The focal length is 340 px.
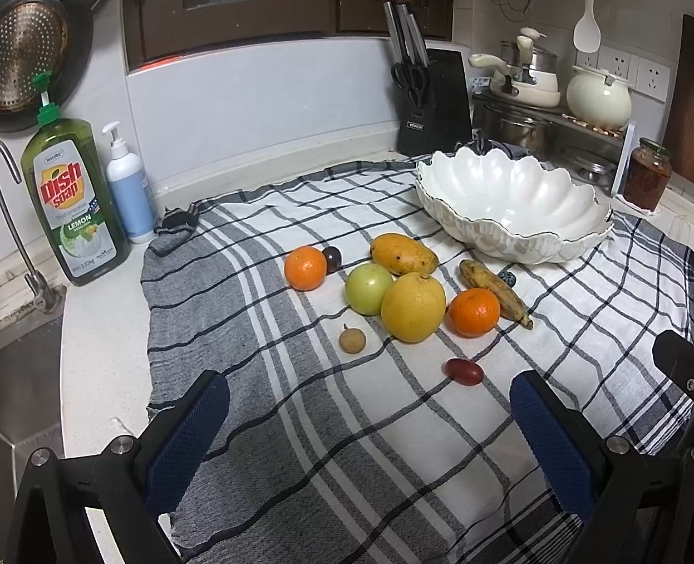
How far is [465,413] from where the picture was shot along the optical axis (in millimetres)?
245

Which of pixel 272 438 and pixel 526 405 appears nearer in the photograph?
pixel 526 405

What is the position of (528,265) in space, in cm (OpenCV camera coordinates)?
(22.7, -2.0, 38.6)

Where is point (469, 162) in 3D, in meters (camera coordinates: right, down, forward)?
(0.202, -0.199, 0.518)

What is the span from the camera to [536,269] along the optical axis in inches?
14.91

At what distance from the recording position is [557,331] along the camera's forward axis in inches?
11.70

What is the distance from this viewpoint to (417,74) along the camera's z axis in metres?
0.545

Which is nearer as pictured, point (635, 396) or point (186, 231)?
point (635, 396)

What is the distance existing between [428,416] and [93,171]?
471 mm

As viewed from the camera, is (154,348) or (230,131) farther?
(230,131)

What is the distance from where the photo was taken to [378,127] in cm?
68.2

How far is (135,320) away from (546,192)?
2.040ft

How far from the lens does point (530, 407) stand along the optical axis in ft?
0.288

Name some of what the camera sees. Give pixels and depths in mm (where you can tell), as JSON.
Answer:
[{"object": "checked cloth", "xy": [373, 454], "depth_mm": 225}, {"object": "red grape", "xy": [464, 370], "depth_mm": 262}, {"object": "green apple", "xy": [368, 289], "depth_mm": 316}, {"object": "lemon", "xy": [412, 306], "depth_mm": 275}, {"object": "bottle", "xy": [74, 197]}]

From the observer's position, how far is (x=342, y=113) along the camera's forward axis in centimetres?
62.4

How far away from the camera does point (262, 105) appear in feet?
1.729

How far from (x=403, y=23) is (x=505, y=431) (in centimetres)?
63.0

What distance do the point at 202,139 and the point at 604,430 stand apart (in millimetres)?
656
